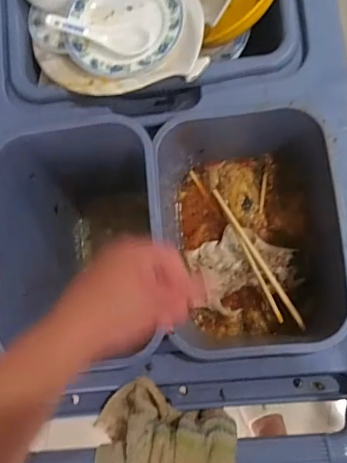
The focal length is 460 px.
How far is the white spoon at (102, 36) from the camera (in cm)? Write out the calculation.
Opposite edges: (43, 24), (149, 39)
Real size parallel to the image plane ≈ 13.2 cm
Size in pixels = √((149 - 43)² + (39 - 24)²) = 107 px
Depth = focal length · real size / size in pixels = 460 · 13.2 / 107 = 56.7 cm
